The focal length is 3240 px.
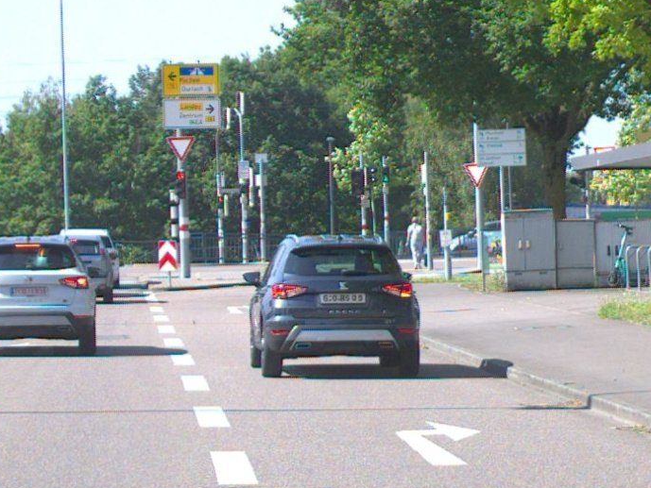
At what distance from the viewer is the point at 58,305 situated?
40824mm

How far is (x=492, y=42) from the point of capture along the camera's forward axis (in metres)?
65.9

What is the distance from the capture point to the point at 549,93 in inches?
2652

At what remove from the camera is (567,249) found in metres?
64.7

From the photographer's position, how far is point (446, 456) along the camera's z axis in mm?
22176

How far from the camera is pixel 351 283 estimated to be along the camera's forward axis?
3409 cm

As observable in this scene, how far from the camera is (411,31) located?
223 feet

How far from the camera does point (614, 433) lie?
24460 mm

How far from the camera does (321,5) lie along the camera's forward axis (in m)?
70.7
